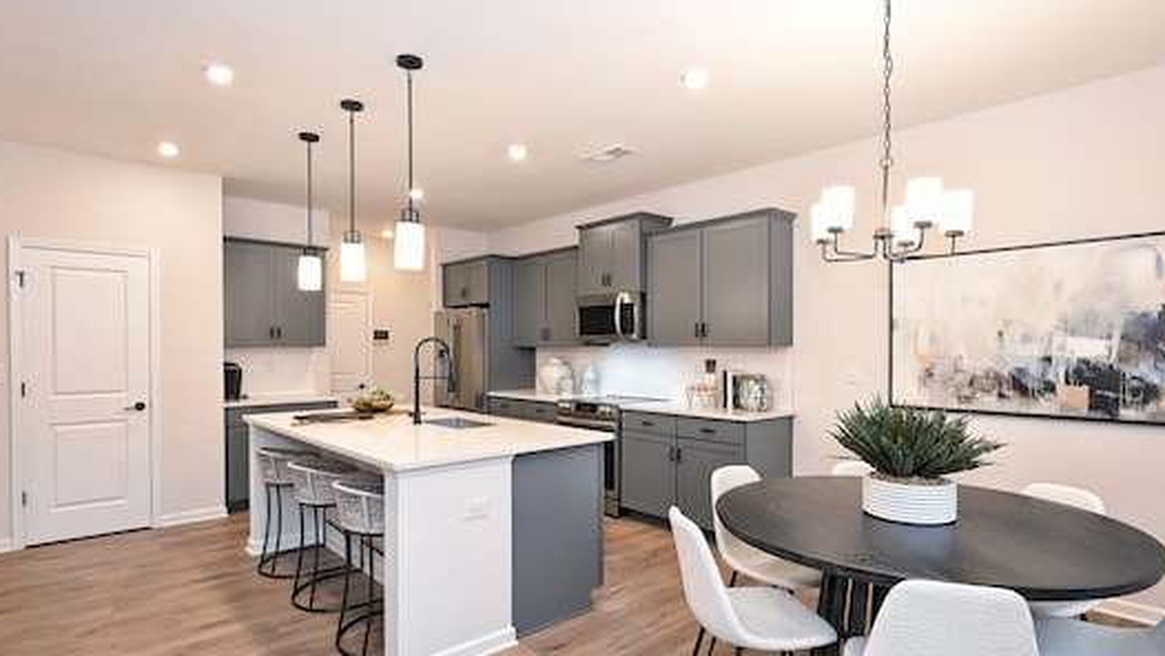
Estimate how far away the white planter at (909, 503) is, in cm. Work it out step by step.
Opposite edges: (861, 496), (958, 504)
Physical span ≈ 31.6 cm
Span in the image = sqrt((958 - 861)^2 + (504 - 496)^2) = 97 px
Focal length ≈ 650 px
Distance = focal length * physical span / span in the image = 650 * 31.6 / 97 = 211.8 cm
